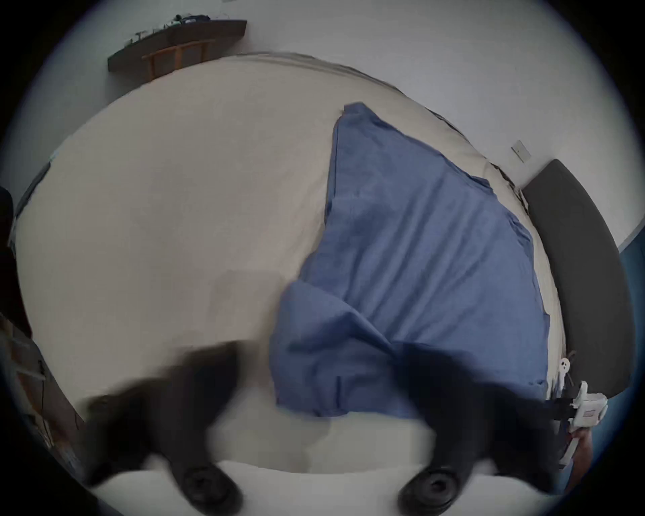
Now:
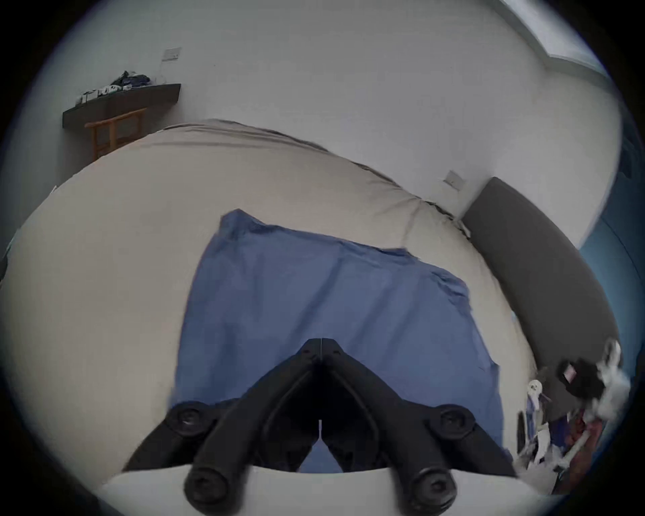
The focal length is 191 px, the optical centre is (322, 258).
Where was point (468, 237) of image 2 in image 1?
[525, 208]
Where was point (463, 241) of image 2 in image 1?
[522, 209]
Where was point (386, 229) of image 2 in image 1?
[469, 166]
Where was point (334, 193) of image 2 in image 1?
[423, 124]
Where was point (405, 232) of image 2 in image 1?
[482, 175]
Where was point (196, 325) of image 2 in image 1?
[346, 168]
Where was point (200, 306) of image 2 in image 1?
[347, 156]
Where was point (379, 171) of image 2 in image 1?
[451, 123]
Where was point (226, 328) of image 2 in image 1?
[376, 177]
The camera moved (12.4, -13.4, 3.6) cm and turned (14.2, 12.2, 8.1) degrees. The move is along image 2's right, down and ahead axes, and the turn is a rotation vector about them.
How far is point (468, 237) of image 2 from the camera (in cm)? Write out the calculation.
Same point in image 1: (525, 208)
Lens distortion: too large to triangulate
Depth ~ 108.9 cm
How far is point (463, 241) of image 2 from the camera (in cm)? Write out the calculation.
Same point in image 1: (522, 209)
Lens distortion: too large to triangulate
Depth ~ 95.0 cm
